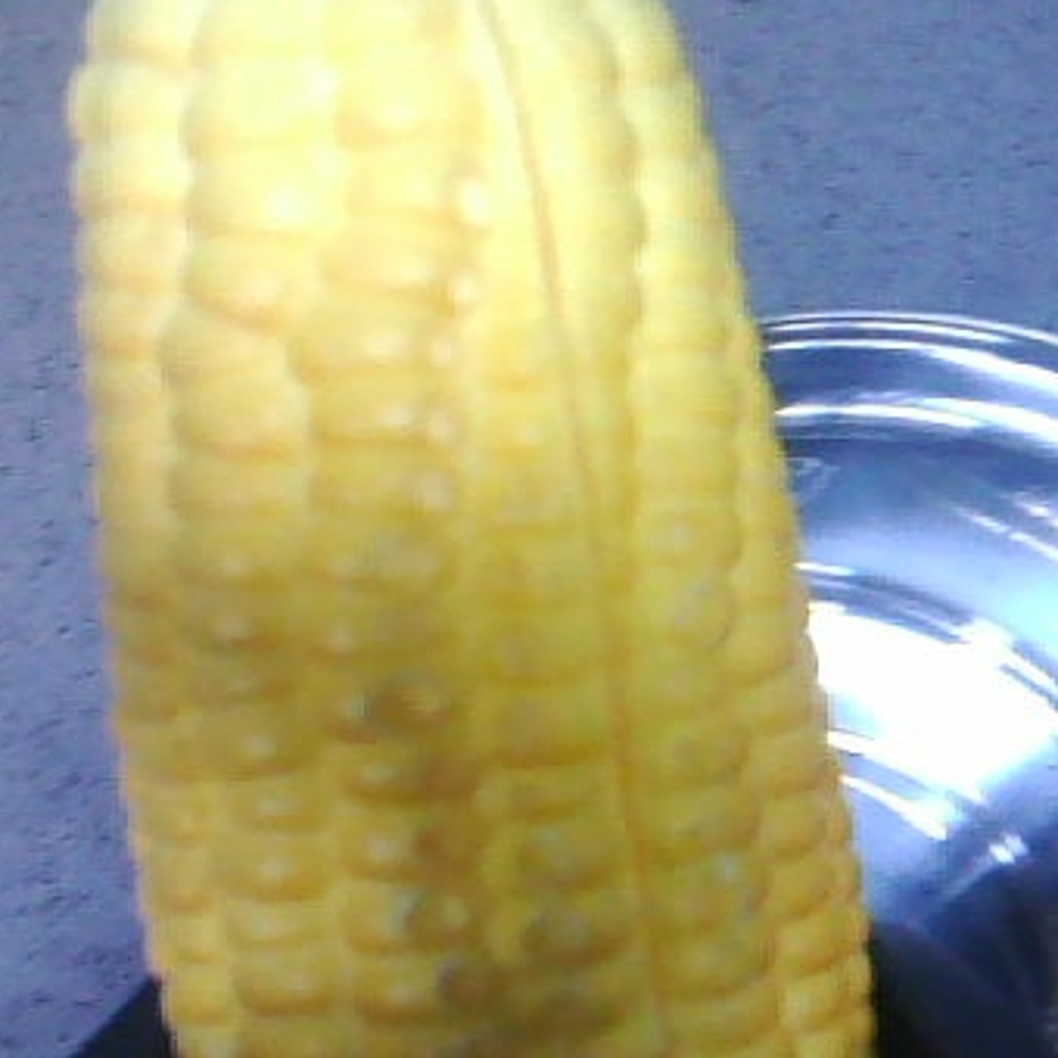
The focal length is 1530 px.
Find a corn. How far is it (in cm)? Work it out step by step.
Position in the image: (468, 714)
Edges: (124, 764), (814, 672)
Span in the image = √((814 - 124)² + (764 - 672)²) = 696 px
Actual span ≈ 4.4 cm
Distance from the camera = focal length × actual span / span in the image = 1530 × 4.4 / 696 = 9.7 cm
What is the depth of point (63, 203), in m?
0.433
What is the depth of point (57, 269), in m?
0.425
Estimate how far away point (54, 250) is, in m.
0.428
